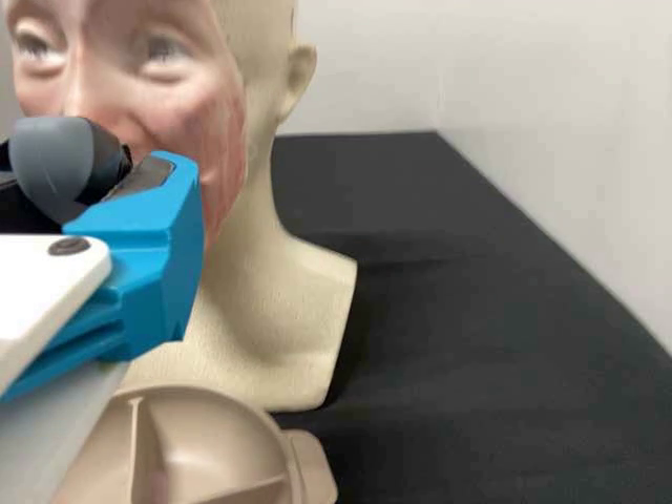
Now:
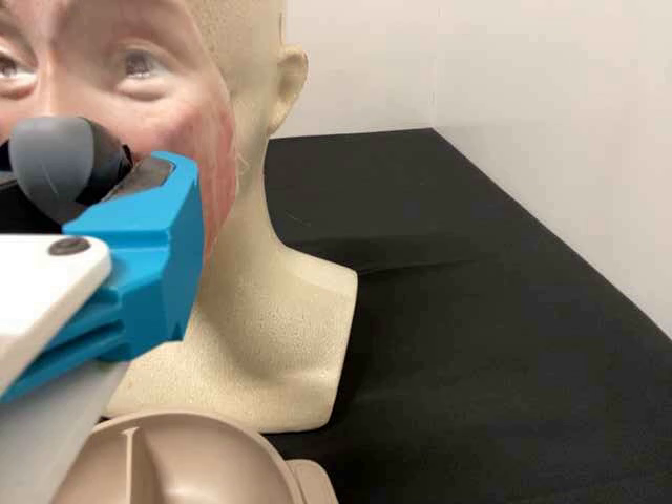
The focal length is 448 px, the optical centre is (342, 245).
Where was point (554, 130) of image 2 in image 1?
[555, 134]
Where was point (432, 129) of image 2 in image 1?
[435, 131]
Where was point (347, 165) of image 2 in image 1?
[351, 163]
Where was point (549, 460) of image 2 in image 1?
[534, 445]
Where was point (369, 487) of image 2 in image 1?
[360, 463]
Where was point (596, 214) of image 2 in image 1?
[592, 217]
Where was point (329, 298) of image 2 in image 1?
[328, 285]
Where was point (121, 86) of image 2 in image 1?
[144, 69]
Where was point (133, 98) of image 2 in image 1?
[155, 80]
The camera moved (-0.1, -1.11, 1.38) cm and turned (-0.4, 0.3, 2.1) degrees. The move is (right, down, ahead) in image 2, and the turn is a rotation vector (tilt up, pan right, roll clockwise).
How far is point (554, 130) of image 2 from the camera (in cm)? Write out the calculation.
Same point in image 1: (555, 134)
Lens distortion: small
Without the rotation = (555, 134) rotated by (0.4, -0.3, -2.1) degrees = (548, 123)
Disparity in y = 123 - 130 = -7 px, too small to triangulate
Depth by eye ≈ 51.9 cm
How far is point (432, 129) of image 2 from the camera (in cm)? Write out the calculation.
Same point in image 1: (435, 131)
Lens distortion: small
Without the rotation = (435, 131) rotated by (0.4, -0.3, -2.1) degrees = (428, 124)
Disparity in y = 124 - 129 = -5 px, too small to triangulate
Depth by eye ≈ 90.1 cm
